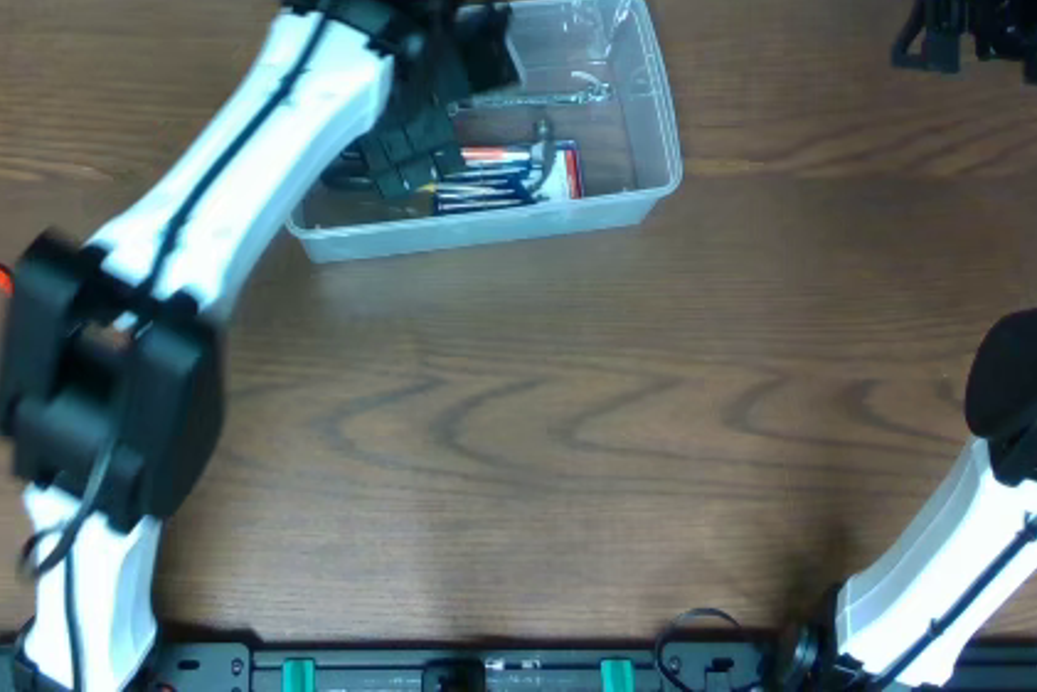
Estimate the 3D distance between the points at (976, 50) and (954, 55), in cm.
1.7
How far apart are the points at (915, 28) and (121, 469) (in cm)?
55.7
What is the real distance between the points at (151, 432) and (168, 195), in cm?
10.5
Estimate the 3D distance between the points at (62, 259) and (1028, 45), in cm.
54.8
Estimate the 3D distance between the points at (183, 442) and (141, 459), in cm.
1.9
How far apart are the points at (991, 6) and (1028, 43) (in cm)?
3.0
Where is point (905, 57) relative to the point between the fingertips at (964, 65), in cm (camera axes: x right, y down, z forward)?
-5.2, 0.0, -2.7
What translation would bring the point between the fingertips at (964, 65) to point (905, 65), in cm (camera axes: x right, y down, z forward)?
-5.3, 0.5, -2.8
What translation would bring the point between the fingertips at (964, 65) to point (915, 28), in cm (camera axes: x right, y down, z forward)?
-4.9, -1.8, -3.3
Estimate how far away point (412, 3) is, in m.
0.580
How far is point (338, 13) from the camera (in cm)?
57.1
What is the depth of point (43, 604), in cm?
61.5
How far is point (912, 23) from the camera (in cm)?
71.4
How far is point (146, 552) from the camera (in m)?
0.617
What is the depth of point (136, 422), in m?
0.481
